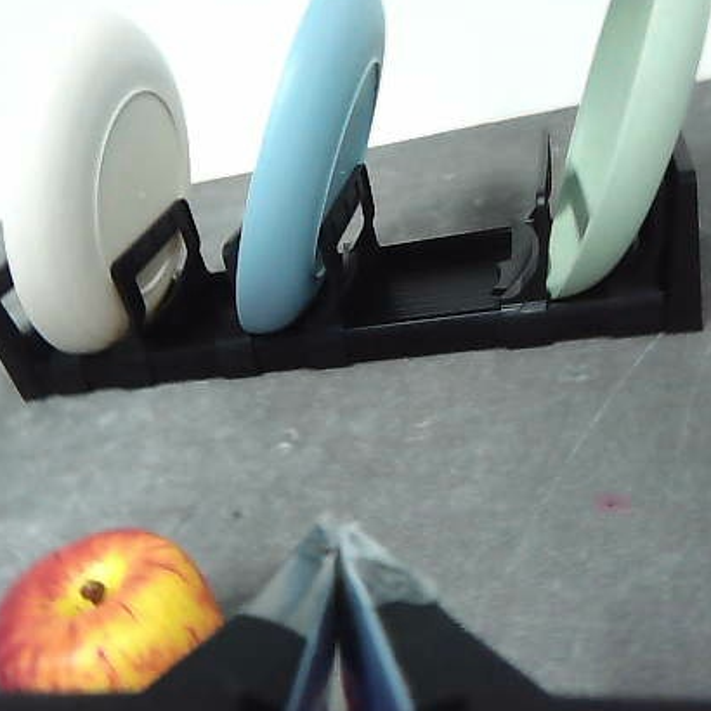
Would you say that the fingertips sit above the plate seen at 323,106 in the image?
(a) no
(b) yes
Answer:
a
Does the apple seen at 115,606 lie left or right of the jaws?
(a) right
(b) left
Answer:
b
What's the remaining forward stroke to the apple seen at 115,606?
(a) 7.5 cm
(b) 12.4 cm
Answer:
a
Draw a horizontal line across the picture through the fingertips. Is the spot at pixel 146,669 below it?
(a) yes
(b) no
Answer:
a
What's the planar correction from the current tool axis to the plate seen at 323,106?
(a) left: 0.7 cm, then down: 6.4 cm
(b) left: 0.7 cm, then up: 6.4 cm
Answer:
b
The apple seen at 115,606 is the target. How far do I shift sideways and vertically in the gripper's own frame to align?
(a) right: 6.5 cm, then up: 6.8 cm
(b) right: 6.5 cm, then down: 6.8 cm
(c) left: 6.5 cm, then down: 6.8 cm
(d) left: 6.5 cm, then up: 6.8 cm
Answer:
c
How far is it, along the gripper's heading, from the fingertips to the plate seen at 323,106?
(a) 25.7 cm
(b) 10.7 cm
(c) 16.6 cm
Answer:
a
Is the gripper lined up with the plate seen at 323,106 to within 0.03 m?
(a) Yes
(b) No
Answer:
b
